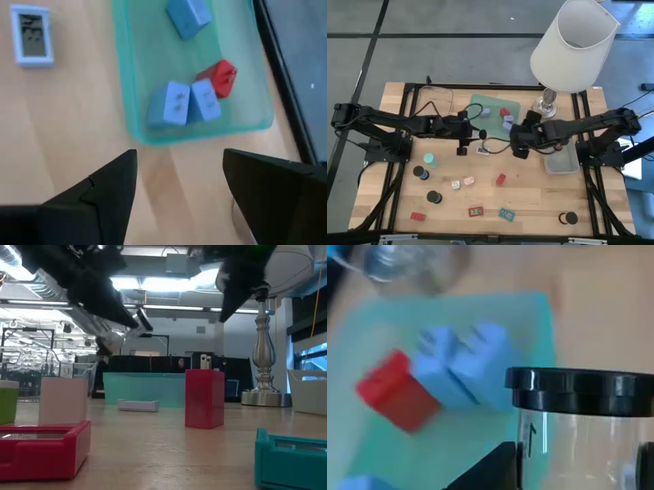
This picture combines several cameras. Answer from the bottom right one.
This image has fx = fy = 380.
Estimate how far the black cap @ column 588, row 391 lies from the point at column 328, row 466 in the physical scene. Tell me briefly. It comes to 31.4 centimetres.
Report the depth value at the point at column 403, row 371. Tell me briefly. It's 29.2 centimetres away.
Is the black cap @ column 588, row 391 at a shallower depth than the point at column 328, row 466? Yes
please estimate depth for the point at column 379, row 298
Tell me briefly. It's roughly 46.5 centimetres from the lens.
How do the point at column 545, row 350 and the point at column 543, row 402 compare, which is closer to the camera? Tell me briefly. Looks like the point at column 543, row 402.
Estimate the distance from the camera to the point at column 517, row 313. Tell me briefly. Approximately 28.6 centimetres.
